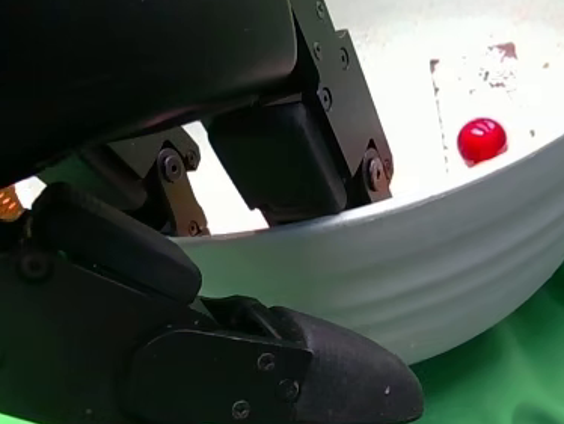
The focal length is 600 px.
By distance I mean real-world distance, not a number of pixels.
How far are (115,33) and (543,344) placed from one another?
181 mm

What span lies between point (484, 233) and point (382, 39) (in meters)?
0.164

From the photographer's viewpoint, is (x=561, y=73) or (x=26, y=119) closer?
(x=26, y=119)

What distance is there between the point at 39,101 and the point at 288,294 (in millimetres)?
78

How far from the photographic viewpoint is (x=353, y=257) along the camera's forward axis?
120 mm

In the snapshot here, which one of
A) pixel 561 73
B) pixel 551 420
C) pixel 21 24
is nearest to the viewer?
pixel 21 24

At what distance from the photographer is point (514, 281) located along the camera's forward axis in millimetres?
144

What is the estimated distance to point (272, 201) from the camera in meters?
0.125

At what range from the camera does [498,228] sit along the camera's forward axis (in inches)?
4.89

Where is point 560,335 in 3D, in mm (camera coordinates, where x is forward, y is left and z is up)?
(197, -96, -42)

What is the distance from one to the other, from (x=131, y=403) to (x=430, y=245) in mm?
67

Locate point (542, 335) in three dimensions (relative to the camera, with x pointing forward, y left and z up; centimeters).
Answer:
(19.9, -9.0, -4.3)

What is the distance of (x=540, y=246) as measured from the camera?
139 millimetres

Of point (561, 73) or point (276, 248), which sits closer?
point (276, 248)

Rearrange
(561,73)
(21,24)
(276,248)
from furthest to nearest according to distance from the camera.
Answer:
(561,73), (276,248), (21,24)

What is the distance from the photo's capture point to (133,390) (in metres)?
0.085

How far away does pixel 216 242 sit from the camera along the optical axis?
12.1 centimetres

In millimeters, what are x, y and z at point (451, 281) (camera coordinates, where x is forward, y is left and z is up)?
(131, -38, -16)

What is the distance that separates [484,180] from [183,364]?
66mm

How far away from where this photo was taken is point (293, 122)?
0.112 meters

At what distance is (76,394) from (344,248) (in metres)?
0.057

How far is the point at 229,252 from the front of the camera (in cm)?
12.2

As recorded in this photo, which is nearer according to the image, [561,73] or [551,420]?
[551,420]
